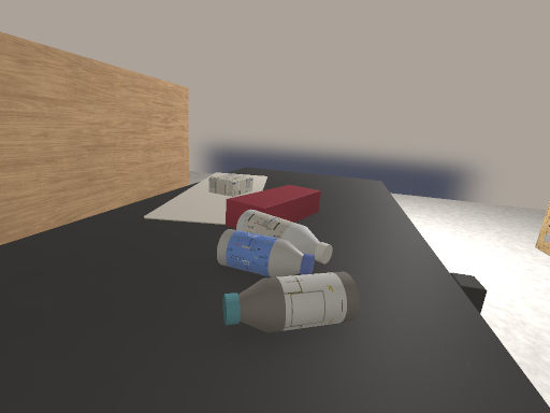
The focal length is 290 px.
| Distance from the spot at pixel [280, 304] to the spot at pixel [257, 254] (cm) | 12.3 |
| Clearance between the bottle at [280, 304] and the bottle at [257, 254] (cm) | 3.7 |
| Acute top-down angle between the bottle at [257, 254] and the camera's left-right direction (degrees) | 20 |
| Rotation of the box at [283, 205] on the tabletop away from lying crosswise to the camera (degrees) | 56 |
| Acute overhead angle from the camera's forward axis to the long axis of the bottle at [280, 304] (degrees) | 72 |
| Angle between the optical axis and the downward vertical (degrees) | 75 |
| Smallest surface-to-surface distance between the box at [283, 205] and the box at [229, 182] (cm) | 16.3 |
